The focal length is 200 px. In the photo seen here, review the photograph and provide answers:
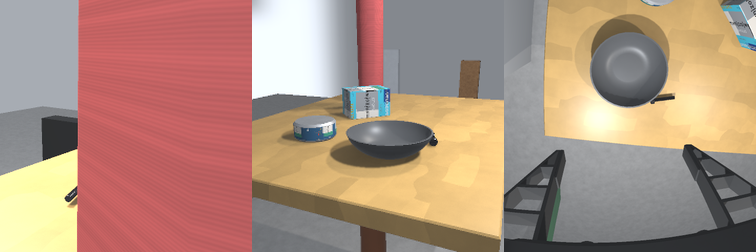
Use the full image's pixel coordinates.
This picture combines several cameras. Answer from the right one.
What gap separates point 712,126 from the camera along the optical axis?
1.617 ft

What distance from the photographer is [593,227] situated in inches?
80.16

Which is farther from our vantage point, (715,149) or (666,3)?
(715,149)

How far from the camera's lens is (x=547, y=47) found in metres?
0.360

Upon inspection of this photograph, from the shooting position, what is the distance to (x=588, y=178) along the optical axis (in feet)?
5.453

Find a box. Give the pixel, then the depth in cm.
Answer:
(752, 23), 30.6 cm

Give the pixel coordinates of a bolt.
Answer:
(663,99)

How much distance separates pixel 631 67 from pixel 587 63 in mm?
88

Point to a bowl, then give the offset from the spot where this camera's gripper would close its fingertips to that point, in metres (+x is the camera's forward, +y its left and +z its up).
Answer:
(629, 70), offset (0.278, -0.002, 0.129)

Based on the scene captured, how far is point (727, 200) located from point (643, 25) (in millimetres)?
362

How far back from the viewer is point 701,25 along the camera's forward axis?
0.370 m

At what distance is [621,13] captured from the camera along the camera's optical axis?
34.7 centimetres

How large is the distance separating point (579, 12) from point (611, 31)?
0.239ft

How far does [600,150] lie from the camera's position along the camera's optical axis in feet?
5.024

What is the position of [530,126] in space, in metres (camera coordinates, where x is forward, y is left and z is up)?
(1.370, 0.734, -0.006)

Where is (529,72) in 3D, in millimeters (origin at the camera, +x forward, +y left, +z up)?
(1179, 649, 355)

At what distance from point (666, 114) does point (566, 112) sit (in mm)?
227

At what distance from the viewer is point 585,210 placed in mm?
1874
